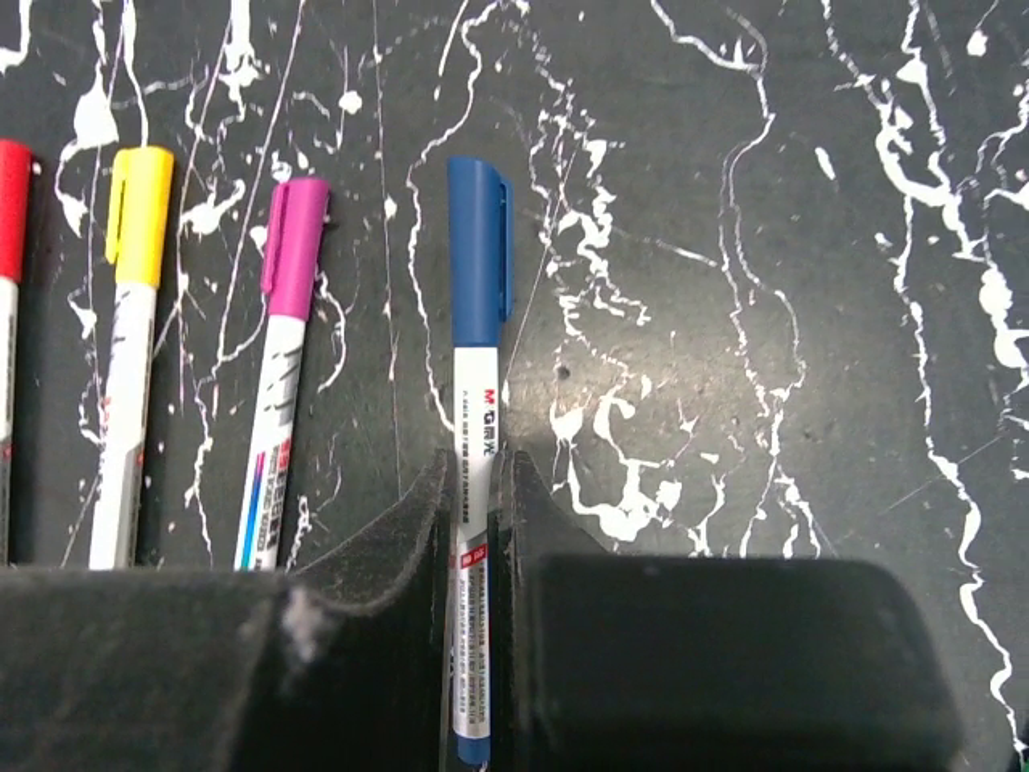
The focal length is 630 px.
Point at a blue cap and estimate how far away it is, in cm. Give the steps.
Location: (479, 193)
Edge pixels: (480, 160), (480, 346)
Size in the image = 346 − 160 = 186 px
Actual size ≈ 4.0 cm
Depth = focal length × actual size ÷ size in the image = 630 × 4.0 ÷ 186 = 13.5 cm
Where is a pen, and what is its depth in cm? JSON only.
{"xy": [298, 200], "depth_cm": 17.7}
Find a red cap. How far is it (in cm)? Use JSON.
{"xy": [16, 193], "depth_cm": 18.4}
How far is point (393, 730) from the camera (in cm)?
6.3
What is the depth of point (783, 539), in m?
0.174
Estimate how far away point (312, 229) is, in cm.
17.8
